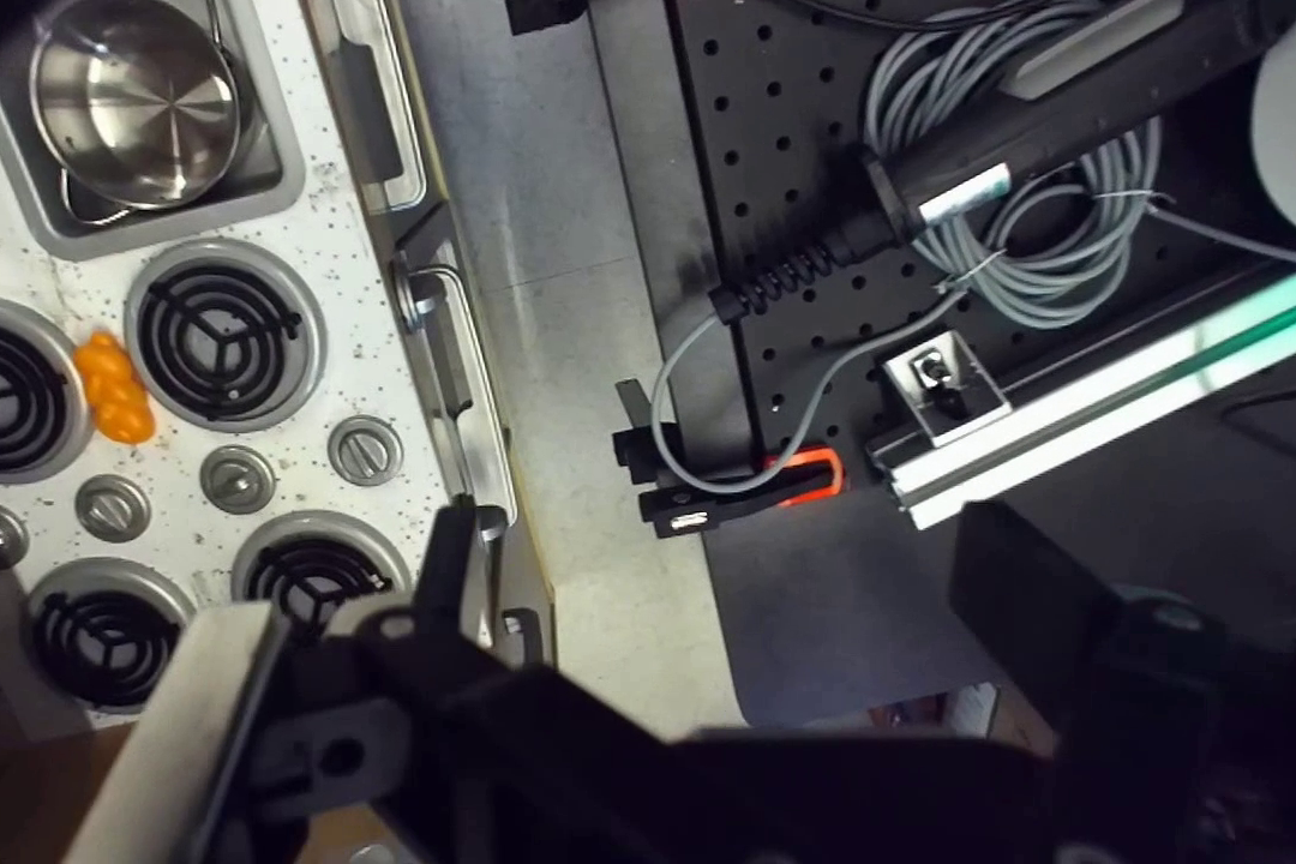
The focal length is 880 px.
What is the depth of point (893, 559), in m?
0.51
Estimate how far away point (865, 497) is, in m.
0.50
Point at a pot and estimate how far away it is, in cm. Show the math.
Location: (135, 102)
Endpoints: (31, 105), (238, 105)
Apparent size = 238 - 31 = 207 px
Actual size: about 12.7 cm
Distance from the camera = focal length * actual size / apparent size = 880 * 12.7 / 207 = 54.0 cm
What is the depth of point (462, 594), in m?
0.13
